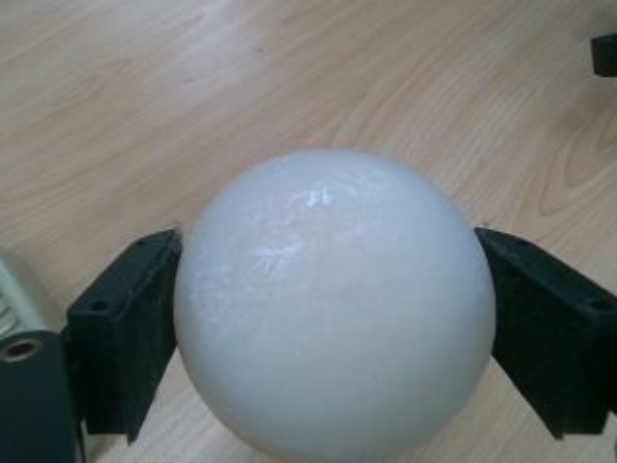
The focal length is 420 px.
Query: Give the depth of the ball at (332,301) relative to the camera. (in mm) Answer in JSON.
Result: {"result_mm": 71}
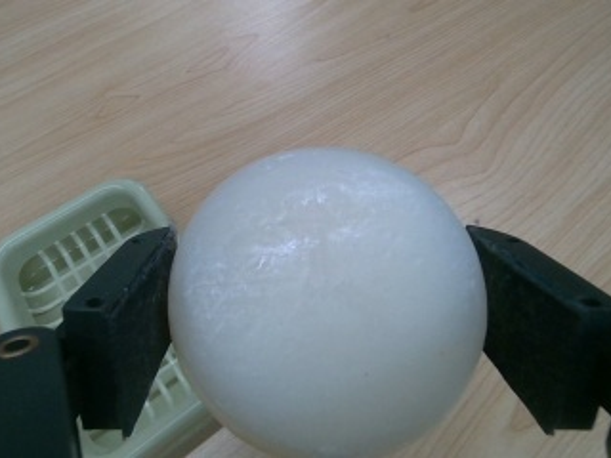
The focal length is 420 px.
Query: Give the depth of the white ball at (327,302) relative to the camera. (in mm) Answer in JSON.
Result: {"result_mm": 71}
